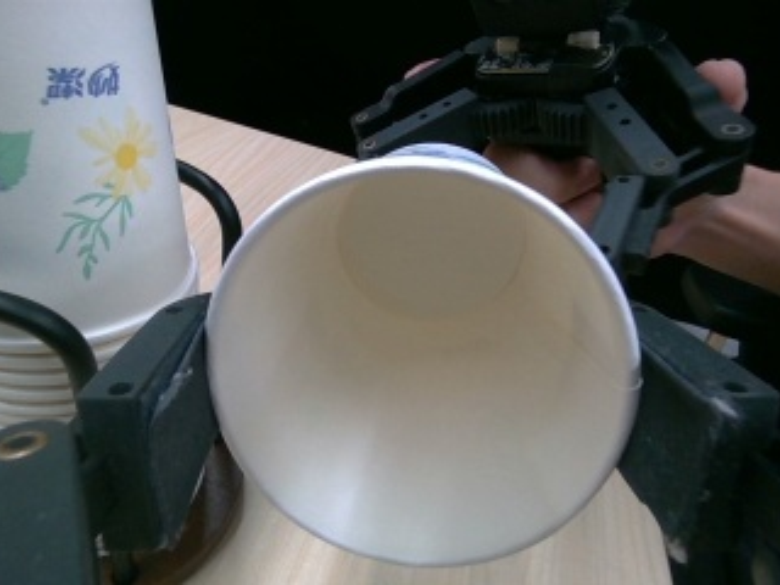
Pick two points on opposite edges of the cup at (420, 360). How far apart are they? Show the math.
Actual size: about 6.5 cm
Opposite edges: (210, 360), (639, 360)
Apparent size = 639 - 210 = 429 px
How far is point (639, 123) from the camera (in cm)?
16.0
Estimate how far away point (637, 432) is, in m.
0.078
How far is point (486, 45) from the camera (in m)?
0.212
